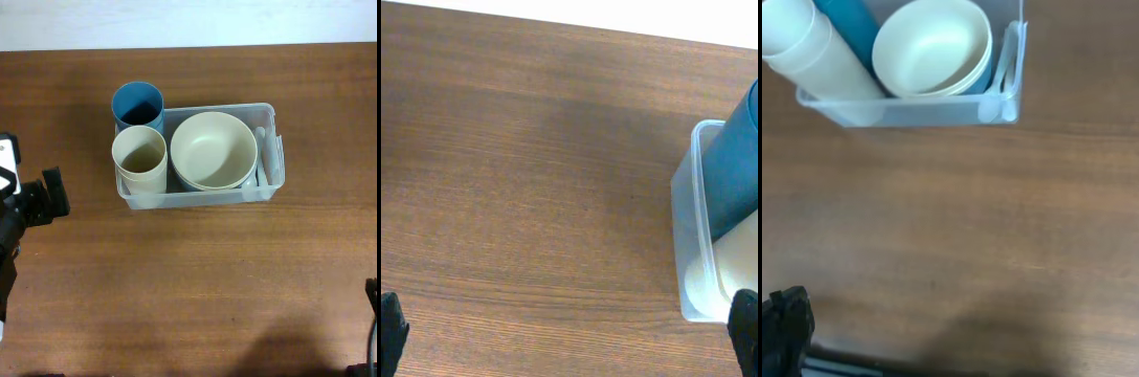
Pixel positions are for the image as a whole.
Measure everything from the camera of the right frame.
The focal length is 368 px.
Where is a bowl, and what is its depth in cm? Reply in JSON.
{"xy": [930, 44], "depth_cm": 56.9}
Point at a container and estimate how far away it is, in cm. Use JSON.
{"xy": [912, 113], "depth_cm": 51.5}
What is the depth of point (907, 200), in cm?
53.2
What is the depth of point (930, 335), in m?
0.462
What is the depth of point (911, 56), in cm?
56.5
